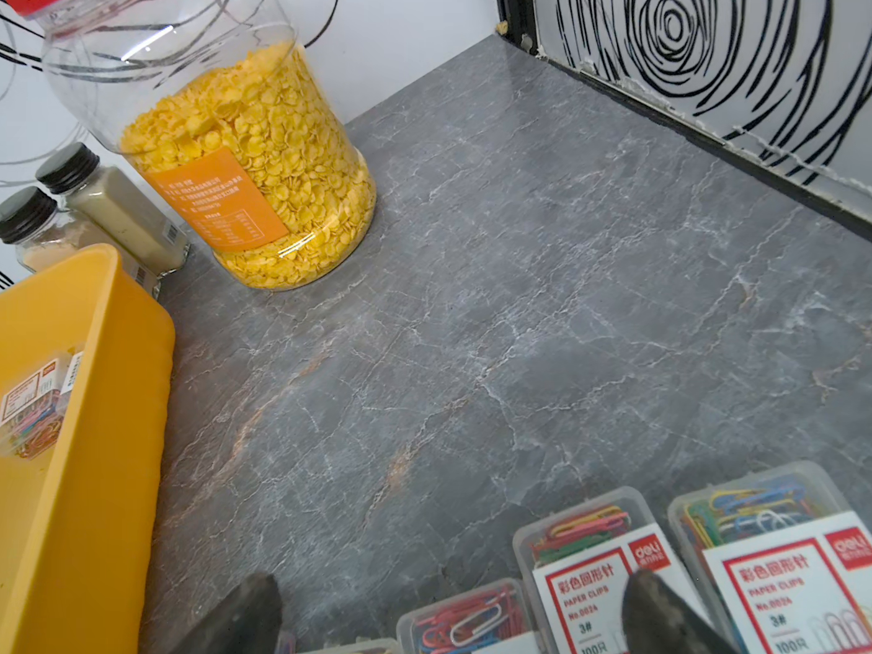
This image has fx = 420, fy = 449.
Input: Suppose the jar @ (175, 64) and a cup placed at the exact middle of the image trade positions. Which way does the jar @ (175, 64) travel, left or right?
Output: Right
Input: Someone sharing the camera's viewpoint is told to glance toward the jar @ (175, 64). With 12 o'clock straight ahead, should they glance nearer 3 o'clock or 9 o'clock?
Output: 9 o'clock
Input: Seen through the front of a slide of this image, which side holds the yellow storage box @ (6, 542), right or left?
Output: Left
